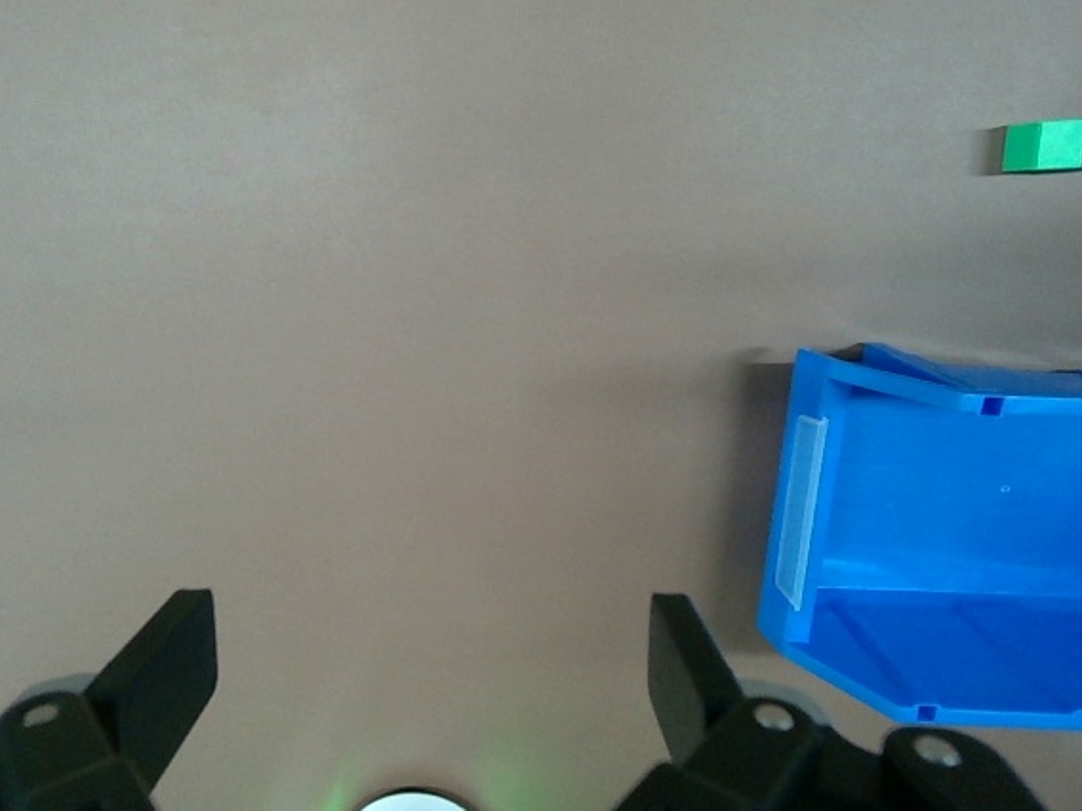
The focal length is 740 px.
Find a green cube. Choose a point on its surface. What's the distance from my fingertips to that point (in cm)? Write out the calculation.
Where the fingertips would meet: pixel (433, 641), depth ~ 16.4 cm
Green cube: pixel (1042, 147), depth ~ 52.3 cm
Forward = object depth - fingertip depth = 52.3 - 16.4 = 35.9 cm
Right of the fingertips ~ 41.2 cm
Down from the fingertips ~ -21.6 cm
Distance = sqrt(forward**2 + right**2 + down**2) = sqrt(35.9**2 + 41.2**2 + (-21.6)**2) = 58.8 cm
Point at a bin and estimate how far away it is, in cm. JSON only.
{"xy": [873, 471], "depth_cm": 61.4}
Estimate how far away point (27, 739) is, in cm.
10.0
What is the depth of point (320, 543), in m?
0.640
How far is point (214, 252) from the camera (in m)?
0.589
